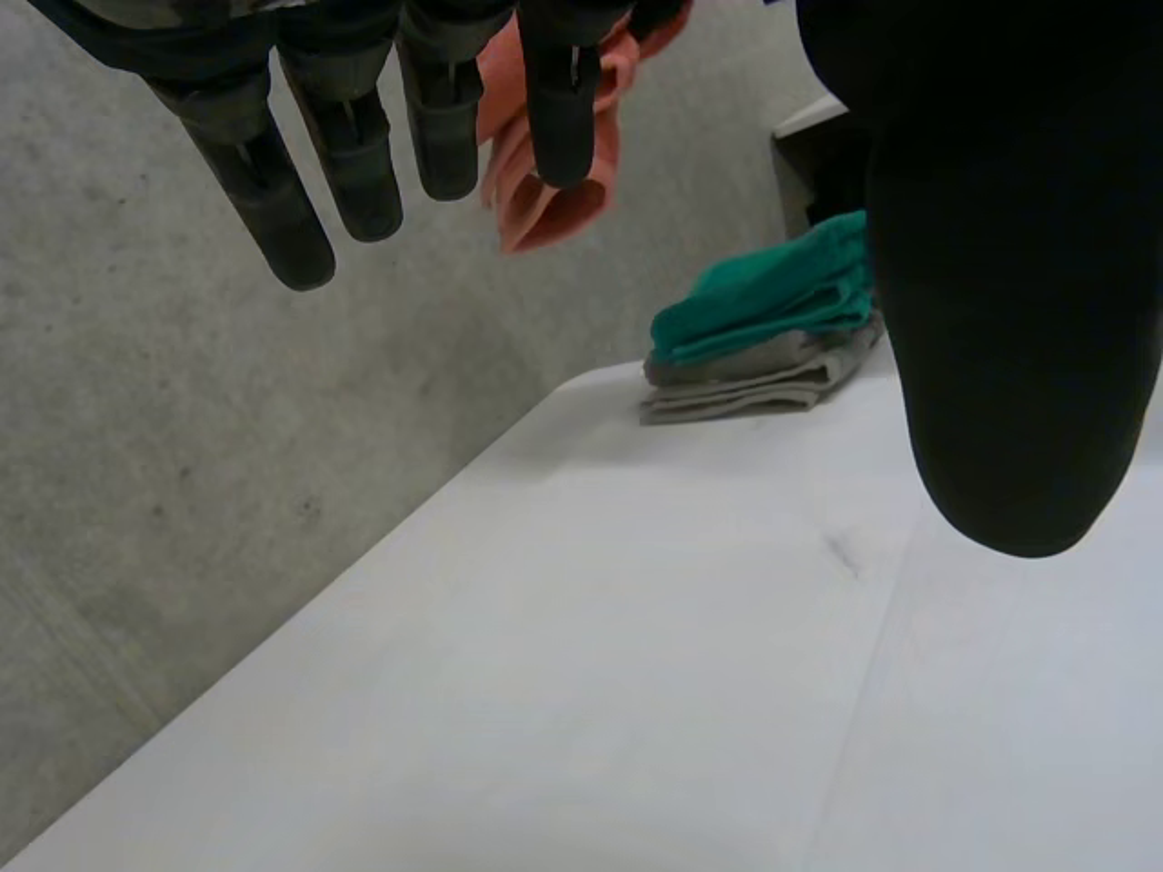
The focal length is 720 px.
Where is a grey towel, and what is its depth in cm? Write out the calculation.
Location: (793, 389)
Edge pixels: (663, 423), (869, 352)
Size in pixels = √((869 − 663)² + (423 − 352)²) = 218 px
Real size ≈ 19.6 cm
Distance = focal length × real size ÷ size in pixels = 720 × 19.6 ÷ 218 = 64.7 cm
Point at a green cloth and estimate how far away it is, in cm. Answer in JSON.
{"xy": [809, 282], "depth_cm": 57.8}
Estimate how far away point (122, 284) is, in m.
0.598
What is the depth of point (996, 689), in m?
0.297
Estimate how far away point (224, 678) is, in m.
0.625
